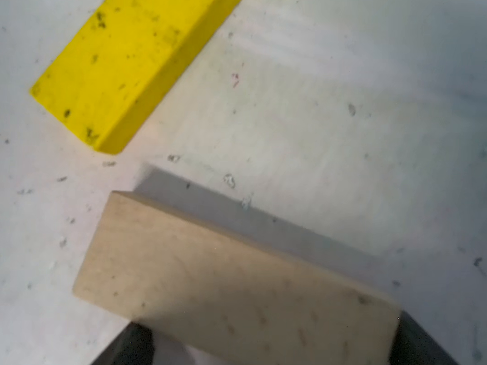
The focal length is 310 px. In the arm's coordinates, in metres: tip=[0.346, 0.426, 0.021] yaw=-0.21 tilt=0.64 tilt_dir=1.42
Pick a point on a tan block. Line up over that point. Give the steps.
Tan block: pixel (236, 294)
Spot straight below the gripper: (262, 325)
Error right in the image ≈ -0.007 m
Error up in the image ≈ 0.012 m
Image right, in the arm's axes = (cos(yaw), sin(yaw)) = (cos(-0.21), sin(-0.21)) = (0.978, -0.208)
Image up, in the arm's axes = (-sin(yaw), cos(yaw)) = (0.208, 0.978)
Move = error right × image right + error up × image up = -0.007 × (0.978, -0.208) + 0.012 × (0.208, 0.978) = (-0.004, 0.013) m
Target = tip + move = (0.346, 0.426) + (-0.004, 0.013) = (0.342, 0.439) m
Length of the move = √((-0.004)² + 0.013²) = 0.014 m
Lined up before the move (within 0.02 m)? 0.014 < 0.02, so yes
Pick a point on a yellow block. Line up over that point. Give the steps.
Yellow block: pixel (151, 17)
Spot straight below the gripper: (262, 325)
Error right in the image ≈ -0.037 m
Error up in the image ≈ 0.091 m
Image right, in the arm's axes = (cos(yaw), sin(yaw)) = (cos(-0.21), sin(-0.21)) = (0.978, -0.208)
Image up, in the arm's axes = (-sin(yaw), cos(yaw)) = (0.208, 0.978)
Move = error right × image right + error up × image up = -0.037 × (0.978, -0.208) + 0.091 × (0.208, 0.978) = (-0.017, 0.097) m
Target = tip + move = (0.346, 0.426) + (-0.017, 0.097) = (0.329, 0.523) m
Length of the move = √((-0.017)² + 0.097²) = 0.098 m
Lined up before the move (within 0.02 m)? 0.098 ≥ 0.02, so no
